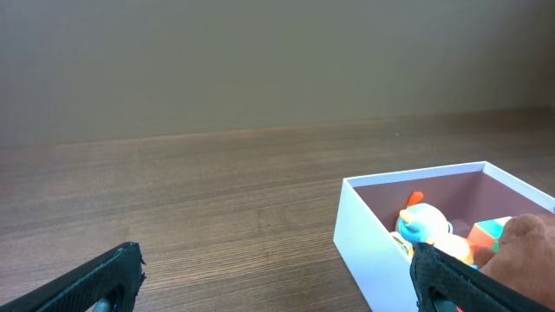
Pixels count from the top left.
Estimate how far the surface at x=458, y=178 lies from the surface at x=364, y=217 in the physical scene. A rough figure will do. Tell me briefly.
I get 0.16 meters.
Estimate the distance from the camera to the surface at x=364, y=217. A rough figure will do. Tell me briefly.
0.25 meters, roughly.
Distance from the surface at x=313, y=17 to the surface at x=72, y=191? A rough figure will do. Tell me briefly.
That's roughly 0.51 meters.
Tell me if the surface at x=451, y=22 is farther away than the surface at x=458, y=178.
yep
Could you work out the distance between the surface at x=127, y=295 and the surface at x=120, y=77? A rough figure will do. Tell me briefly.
It's about 0.53 meters.
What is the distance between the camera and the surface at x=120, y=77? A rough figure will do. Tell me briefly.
Maybe 0.52 meters.
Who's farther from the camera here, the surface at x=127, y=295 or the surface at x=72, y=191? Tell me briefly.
I think the surface at x=72, y=191.
